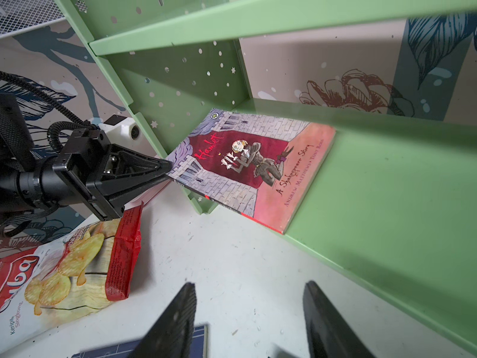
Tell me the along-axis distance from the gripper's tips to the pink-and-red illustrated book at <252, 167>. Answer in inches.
5.8in
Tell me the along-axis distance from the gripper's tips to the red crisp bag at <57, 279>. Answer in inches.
5.4in
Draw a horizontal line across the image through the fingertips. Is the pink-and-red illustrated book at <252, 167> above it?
Yes
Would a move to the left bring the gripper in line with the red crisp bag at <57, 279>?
Yes
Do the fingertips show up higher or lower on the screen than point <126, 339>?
Higher
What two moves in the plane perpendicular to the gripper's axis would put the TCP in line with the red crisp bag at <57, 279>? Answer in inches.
Left: 11.2in, down: 6.7in
